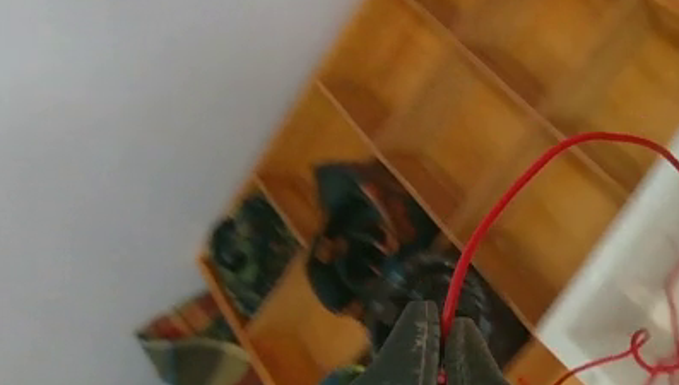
| distance from camera to point (x=218, y=211) | 23 inches |
| farther from viewpoint point (x=616, y=271) vs point (x=123, y=130) | Point (x=123, y=130) |
| distance from camera to point (x=626, y=149) | 16 inches |
| depth of point (x=253, y=72) | 21 inches |
| direct distance point (x=123, y=130)–point (x=616, y=271) | 13 inches |
| estimated depth of point (x=678, y=216) | 13 inches |
| range to point (x=307, y=372) | 20 inches |
| measured distance point (x=678, y=216) to point (x=218, y=211) | 14 inches |
